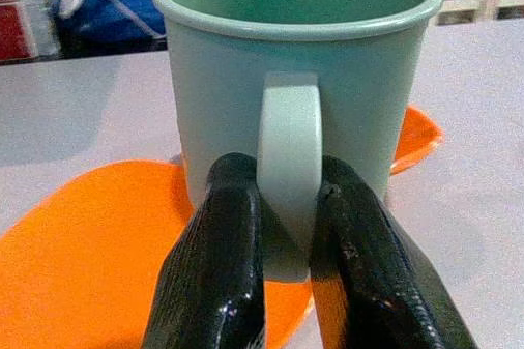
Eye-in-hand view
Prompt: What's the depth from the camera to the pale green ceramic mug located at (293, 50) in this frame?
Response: I'd estimate 9.3 centimeters.

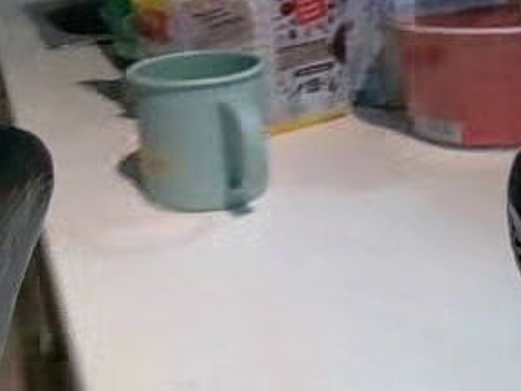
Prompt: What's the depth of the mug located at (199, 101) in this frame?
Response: I'd estimate 40.3 centimeters.

